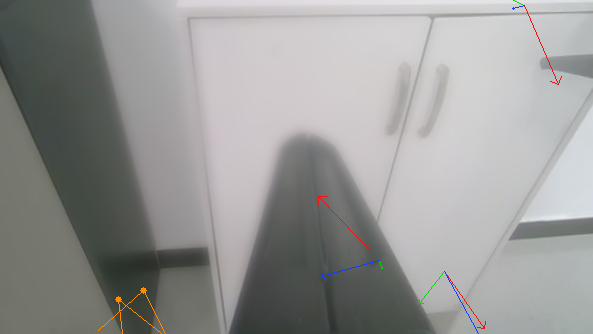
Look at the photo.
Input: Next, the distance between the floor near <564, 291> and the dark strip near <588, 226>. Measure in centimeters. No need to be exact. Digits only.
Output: 25
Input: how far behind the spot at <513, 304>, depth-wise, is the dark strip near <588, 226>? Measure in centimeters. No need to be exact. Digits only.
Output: 16
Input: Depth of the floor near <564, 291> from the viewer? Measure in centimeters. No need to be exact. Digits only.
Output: 102
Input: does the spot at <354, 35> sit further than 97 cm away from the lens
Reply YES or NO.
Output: NO
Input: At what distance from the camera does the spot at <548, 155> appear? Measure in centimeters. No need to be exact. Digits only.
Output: 58
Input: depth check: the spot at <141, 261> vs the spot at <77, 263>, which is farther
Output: spot at <141, 261>
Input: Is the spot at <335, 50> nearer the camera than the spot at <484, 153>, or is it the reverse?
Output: spot at <335, 50>
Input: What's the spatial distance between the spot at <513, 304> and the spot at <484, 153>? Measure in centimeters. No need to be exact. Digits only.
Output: 62
